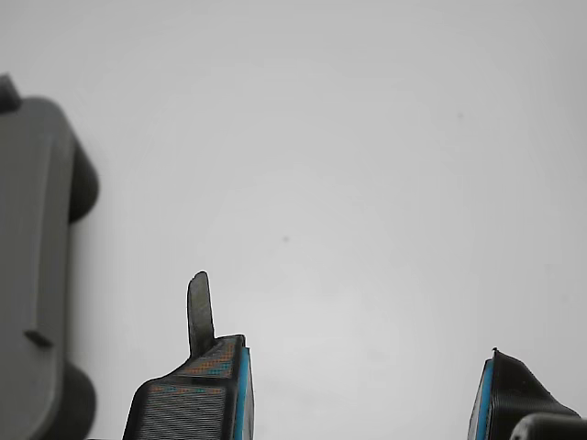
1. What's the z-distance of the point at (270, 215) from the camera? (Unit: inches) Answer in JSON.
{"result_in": 12.5}
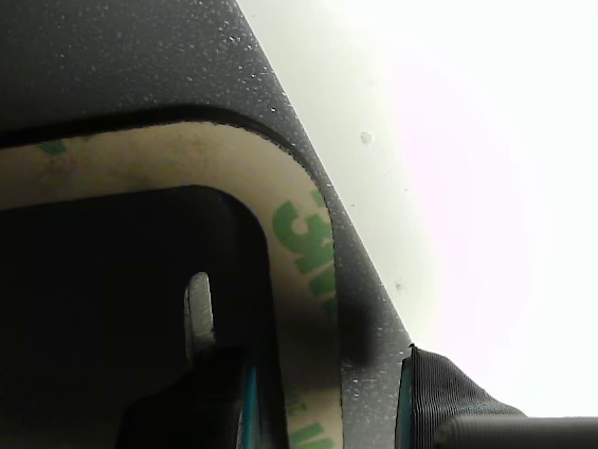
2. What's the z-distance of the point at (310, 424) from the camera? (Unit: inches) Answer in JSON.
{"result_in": 5.3}
